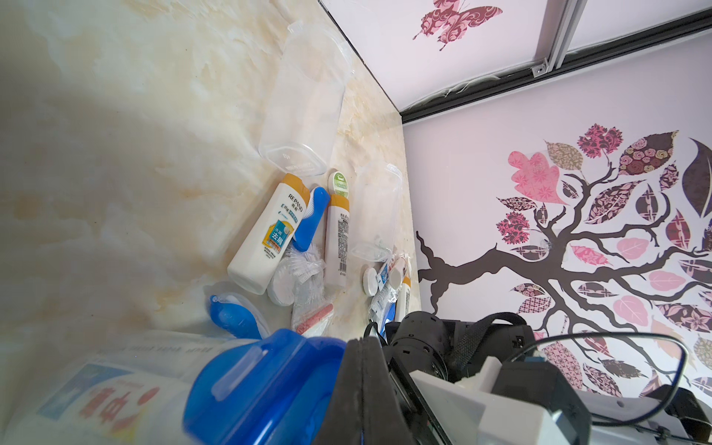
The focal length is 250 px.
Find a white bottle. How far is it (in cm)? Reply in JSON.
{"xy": [253, 264], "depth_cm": 20.8}
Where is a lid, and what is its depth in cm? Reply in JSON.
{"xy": [369, 275], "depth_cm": 43.3}
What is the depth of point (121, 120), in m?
0.16
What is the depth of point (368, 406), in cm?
6.4
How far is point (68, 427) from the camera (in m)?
0.10
